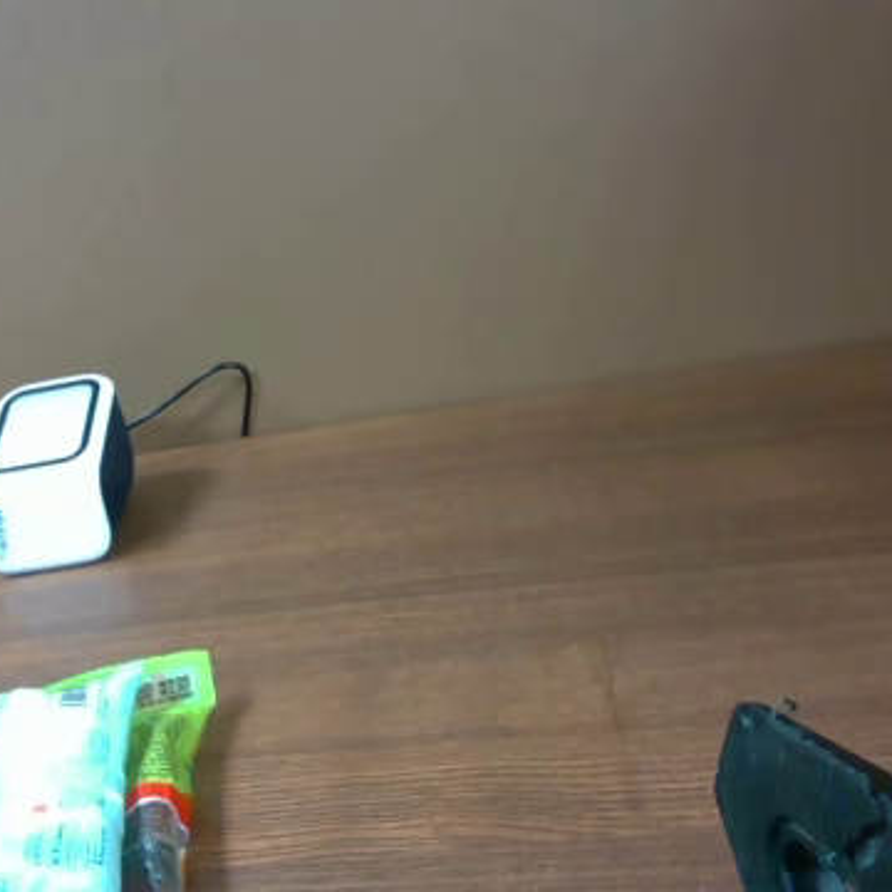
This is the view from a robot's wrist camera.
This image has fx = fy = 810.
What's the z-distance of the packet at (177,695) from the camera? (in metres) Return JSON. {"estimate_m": 0.347}
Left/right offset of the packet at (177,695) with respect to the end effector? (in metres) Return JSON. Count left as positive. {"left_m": 0.068}
